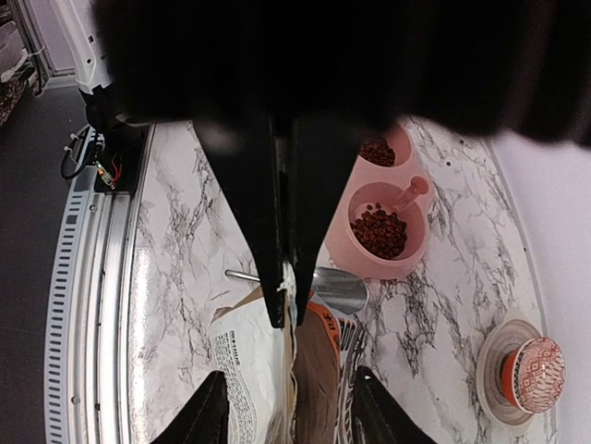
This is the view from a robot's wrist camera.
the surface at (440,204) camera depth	21 inches.
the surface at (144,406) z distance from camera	13 inches.
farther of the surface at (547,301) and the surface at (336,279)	The surface at (547,301).
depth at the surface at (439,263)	19 inches.
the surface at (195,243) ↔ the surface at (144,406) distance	9 inches.
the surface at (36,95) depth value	19 inches.
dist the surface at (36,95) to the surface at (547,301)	45 inches.
